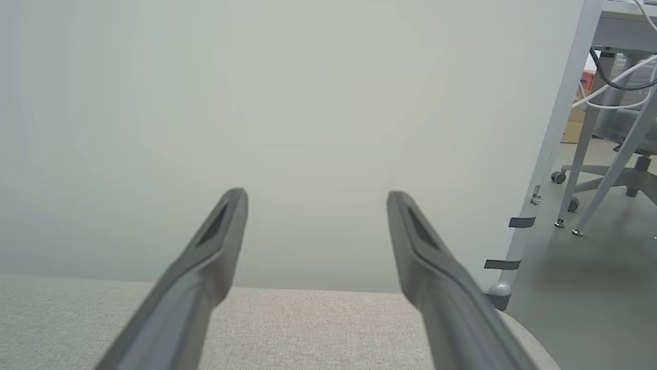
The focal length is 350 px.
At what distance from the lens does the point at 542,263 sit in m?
1.295

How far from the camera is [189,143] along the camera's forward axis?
58.0 centimetres

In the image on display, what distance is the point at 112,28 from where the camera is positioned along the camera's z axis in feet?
1.651

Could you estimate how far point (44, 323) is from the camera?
361mm

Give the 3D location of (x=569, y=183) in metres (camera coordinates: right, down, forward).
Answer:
(1.018, -0.007, 1.536)

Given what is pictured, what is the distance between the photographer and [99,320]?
0.375 meters

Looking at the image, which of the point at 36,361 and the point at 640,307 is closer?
the point at 36,361

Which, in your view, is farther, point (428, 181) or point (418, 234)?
point (428, 181)

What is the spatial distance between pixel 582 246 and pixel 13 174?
1.775 metres

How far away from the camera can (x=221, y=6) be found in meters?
0.496

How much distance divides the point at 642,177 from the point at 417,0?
157.5 centimetres

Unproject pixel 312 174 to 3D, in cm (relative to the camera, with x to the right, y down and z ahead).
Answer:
(-2.7, -1.7, 60.8)

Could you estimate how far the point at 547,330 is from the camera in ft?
3.287

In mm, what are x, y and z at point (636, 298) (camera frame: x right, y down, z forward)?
(959, 354, 1136)

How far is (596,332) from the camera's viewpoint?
3.285ft

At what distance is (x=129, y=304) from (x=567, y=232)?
164.5 cm

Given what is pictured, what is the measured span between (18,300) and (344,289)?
1.682 ft

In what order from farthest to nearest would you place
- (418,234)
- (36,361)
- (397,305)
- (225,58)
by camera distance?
(225,58)
(397,305)
(36,361)
(418,234)

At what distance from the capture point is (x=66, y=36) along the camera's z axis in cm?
50.6

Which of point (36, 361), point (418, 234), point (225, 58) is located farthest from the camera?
point (225, 58)

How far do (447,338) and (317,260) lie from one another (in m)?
0.623

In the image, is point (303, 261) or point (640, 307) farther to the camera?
point (640, 307)

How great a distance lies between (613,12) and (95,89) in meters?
0.869
